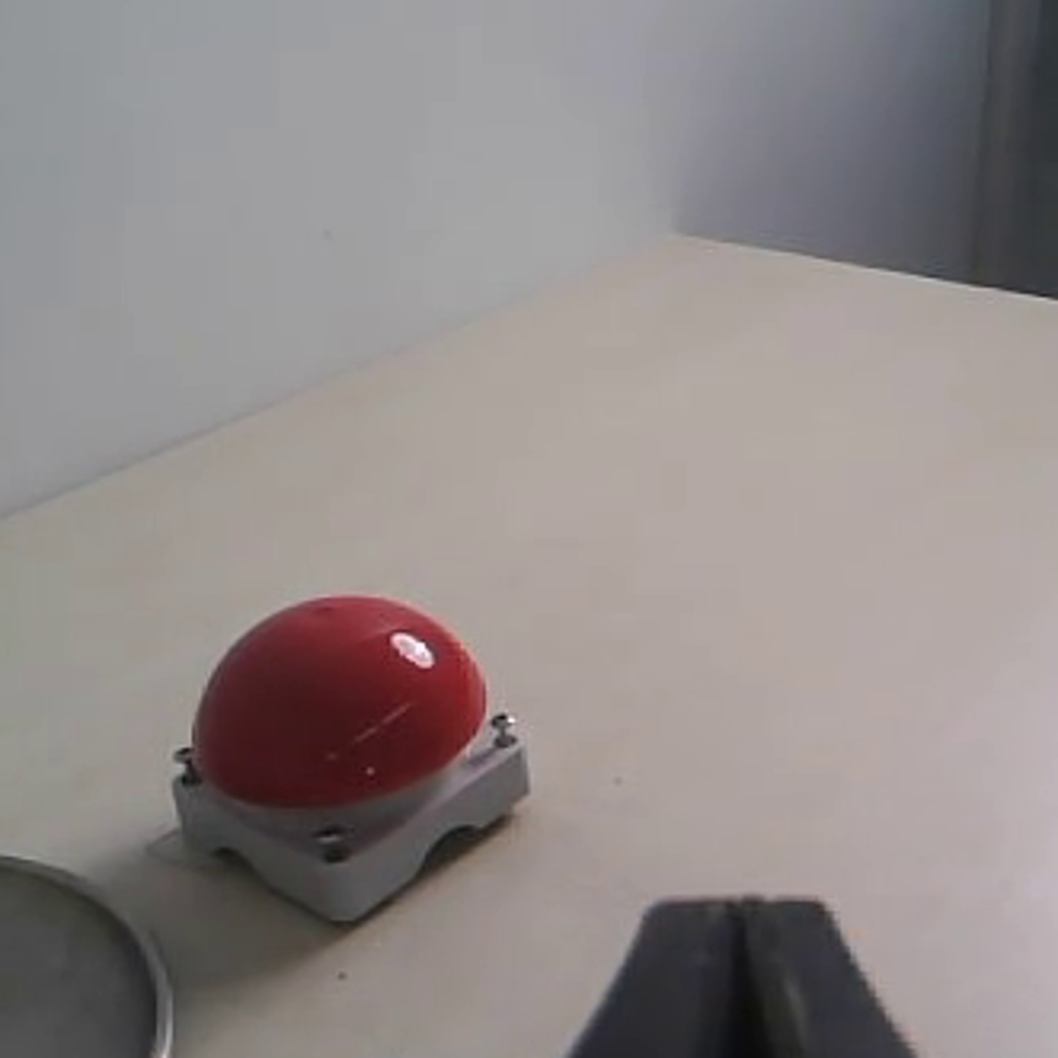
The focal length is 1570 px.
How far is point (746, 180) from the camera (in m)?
1.203
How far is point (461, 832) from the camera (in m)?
0.515
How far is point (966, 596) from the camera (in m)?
0.664
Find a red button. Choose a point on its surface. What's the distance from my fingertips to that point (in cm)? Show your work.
Where the fingertips would meet: pixel (754, 1013), depth ≈ 12.0 cm
Red button: pixel (343, 698), depth ≈ 48.1 cm
Forward = object depth - fingertip depth = 48.1 - 12.0 = 36.1 cm
Right of the fingertips ≈ -12.1 cm
Down from the fingertips ≈ 0.0 cm
Straight-line distance = √(forward² + right² + down²) = √(36.1² + (-12.1)² + 0.0²) = 38.1 cm
